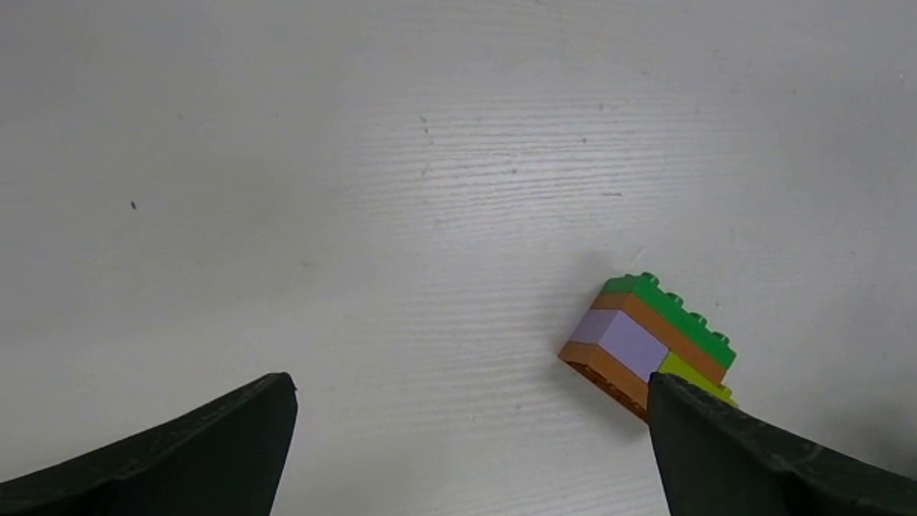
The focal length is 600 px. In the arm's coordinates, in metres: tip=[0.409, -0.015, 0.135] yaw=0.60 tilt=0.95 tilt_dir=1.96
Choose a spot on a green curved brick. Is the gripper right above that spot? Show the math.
Green curved brick: pixel (665, 304)
Going straight down, the gripper lands at: (402, 366)
Gap right in the picture ≈ 0.117 m
Gap up in the picture ≈ 0.027 m
Picture right, in the arm's axes = (cos(yaw), sin(yaw)) = (cos(0.60), sin(0.60)) = (0.825, 0.565)
Picture up, in the arm's axes = (-sin(yaw), cos(yaw)) = (-0.565, 0.825)
Move = gap right × picture right + gap up × picture up = 0.117 × (0.825, 0.565) + 0.027 × (-0.565, 0.825) = (0.081, 0.088) m
Target = tip + move = (0.409, -0.015) + (0.081, 0.088) = (0.490, 0.073) m
Distance to move = √(0.081² + 0.088²) = 0.120 m
Lined up (within 0.02 m)? 0.120 ≥ 0.02, so no
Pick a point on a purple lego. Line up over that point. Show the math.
Purple lego: pixel (609, 328)
Going straight down, the gripper lands at: (402, 366)
Gap right in the picture ≈ 0.088 m
Gap up in the picture ≈ 0.016 m
Picture right, in the arm's axes = (cos(yaw), sin(yaw)) = (cos(0.60), sin(0.60)) = (0.825, 0.565)
Picture up, in the arm's axes = (-sin(yaw), cos(yaw)) = (-0.565, 0.825)
Move = gap right × picture right + gap up × picture up = 0.088 × (0.825, 0.565) + 0.016 × (-0.565, 0.825) = (0.064, 0.063) m
Target = tip + move = (0.409, -0.015) + (0.064, 0.063) = (0.473, 0.048) m
Distance to move = √(0.064² + 0.063²) = 0.090 m
Lined up before moving (within 0.02 m)? 0.090 ≥ 0.02, so no
